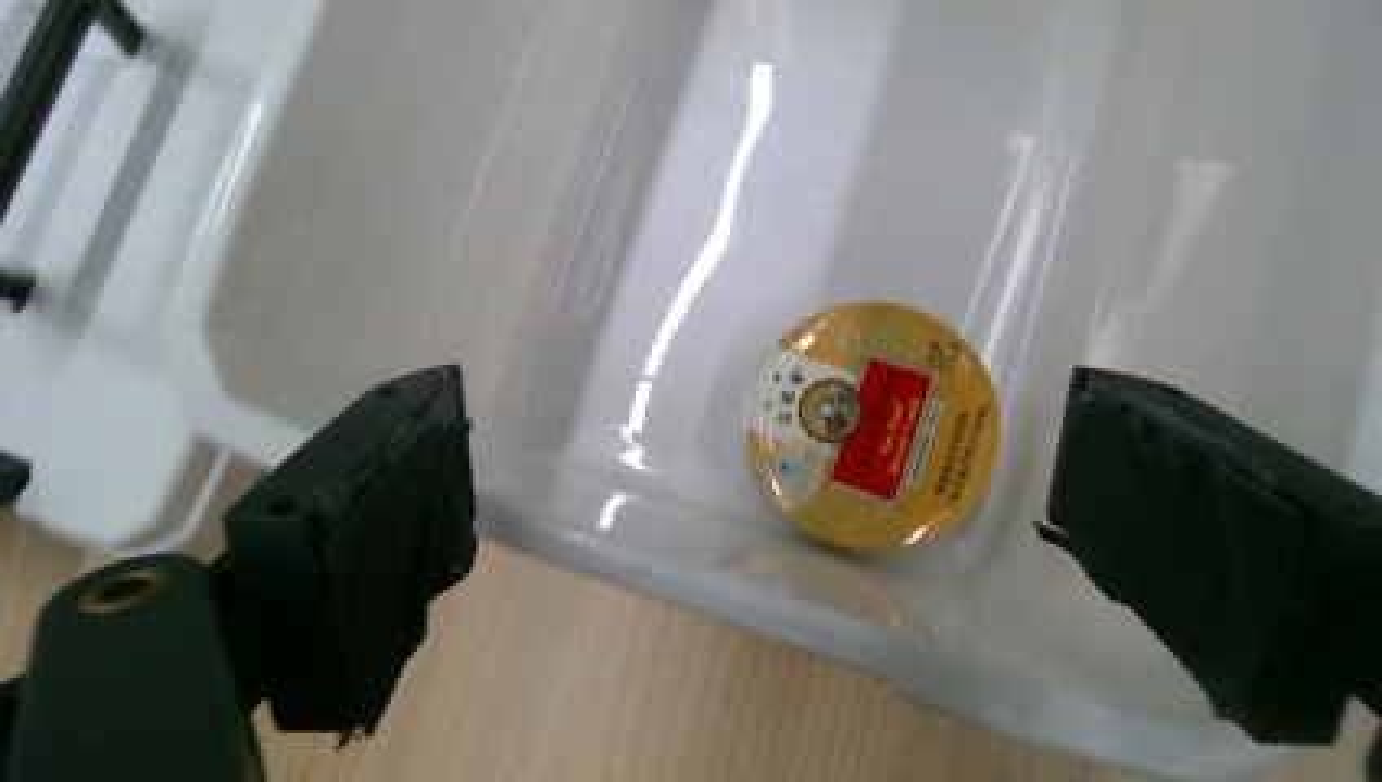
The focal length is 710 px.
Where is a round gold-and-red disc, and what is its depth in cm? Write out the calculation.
Pixel: (871, 428)
Opposite edges: (748, 426), (999, 426)
Size in the image = 999 - 748 = 251 px
True size ≈ 7.4 cm
Depth = focal length * true size / size in the image = 710 * 7.4 / 251 = 20.9 cm
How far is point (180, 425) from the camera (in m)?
0.226
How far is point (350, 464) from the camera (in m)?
0.070
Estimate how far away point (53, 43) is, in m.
0.212
